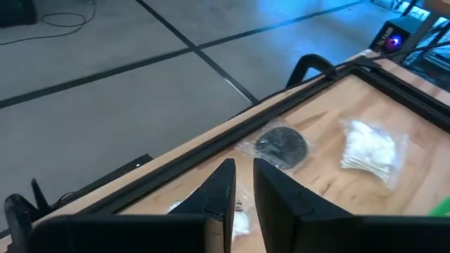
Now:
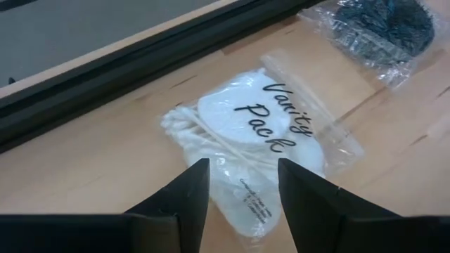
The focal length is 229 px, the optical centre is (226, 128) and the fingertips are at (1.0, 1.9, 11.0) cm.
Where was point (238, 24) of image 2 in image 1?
[204, 155]
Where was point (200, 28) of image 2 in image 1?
[188, 158]
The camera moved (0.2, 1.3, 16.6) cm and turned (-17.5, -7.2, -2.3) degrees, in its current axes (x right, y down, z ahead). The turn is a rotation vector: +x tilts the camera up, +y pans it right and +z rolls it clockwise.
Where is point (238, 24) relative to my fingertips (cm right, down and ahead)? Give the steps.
In image 1: (204, 155)
Lens distortion: small
With the camera's turn undone = (204, 155) rotated by (17.5, 7.2, 2.3) degrees = (233, 84)
Parallax in y = 84 - 24 = 60 px
Pixels from centre = 84 - 128 = -44 px
Depth = (focal length * move down - pixels from centre * move ahead) / parallax = (229 * 1.3 - (-44) * 16.6) / 60 = (297.7 - (-730.4)) / 60 = 1028.1 / 60 = 17.1 cm
Right of the camera = (x - centre x) * depth / focal length = (238 - 226) * 17.1 / 229 = 0.9 cm
Down from the camera = (y - centre y) * depth / focal length = (24 - 128) * 17.1 / 229 = -7.8 cm
Offset = (right, down, depth) - fingertips = (0.9, -7.8, 17.1) - (1.0, 1.9, 11.0) = (-0.1, -9.7, 6.1) cm
Between the fingers? no
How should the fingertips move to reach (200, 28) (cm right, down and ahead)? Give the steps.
In image 1: (188, 158)
Lens distortion: small
With the camera's turn undone = (188, 158) rotated by (17.5, 7.2, 2.3) degrees = (217, 86)
Parallax in y = 86 - 28 = 58 px
Pixels from centre = 86 - 128 = -42 px
Depth = (focal length * move down - pixels from centre * move ahead) / parallax = (229 * 1.3 - (-42) * 16.6) / 58 = (297.7 - (-697.2)) / 58 = 994.9 / 58 = 17.2 cm
Right of the camera = (x - centre x) * depth / focal length = (200 - 226) * 17.2 / 229 = -2.0 cm
Down from the camera = (y - centre y) * depth / focal length = (28 - 128) * 17.2 / 229 = -7.5 cm
Offset = (right, down, depth) - fingertips = (-2.0, -7.5, 17.2) - (1.0, 1.9, 11.0) = (-3.0, -9.4, 6.2) cm
Between the fingers? no
